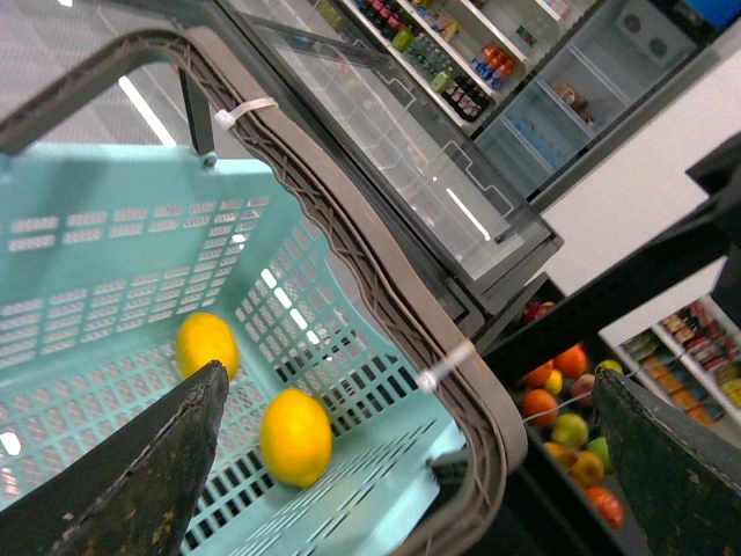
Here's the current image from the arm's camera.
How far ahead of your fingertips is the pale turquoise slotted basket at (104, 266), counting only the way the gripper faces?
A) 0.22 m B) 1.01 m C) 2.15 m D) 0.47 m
A) 0.22 m
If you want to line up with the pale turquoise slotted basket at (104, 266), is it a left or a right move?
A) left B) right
A) left
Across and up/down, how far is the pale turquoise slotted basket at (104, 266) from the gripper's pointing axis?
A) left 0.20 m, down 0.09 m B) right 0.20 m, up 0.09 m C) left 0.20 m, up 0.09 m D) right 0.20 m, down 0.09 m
A) left 0.20 m, down 0.09 m
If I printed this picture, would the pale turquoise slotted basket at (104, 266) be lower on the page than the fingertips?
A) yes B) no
B) no
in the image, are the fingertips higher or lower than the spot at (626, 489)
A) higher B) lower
A) higher
